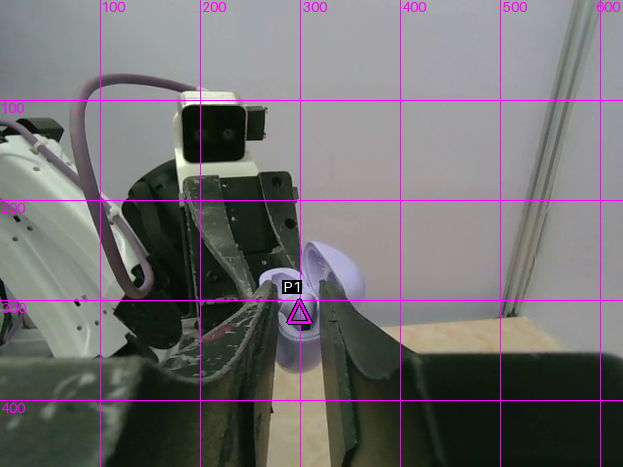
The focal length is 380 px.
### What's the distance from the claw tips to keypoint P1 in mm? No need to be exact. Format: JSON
{"value_mm": 9}

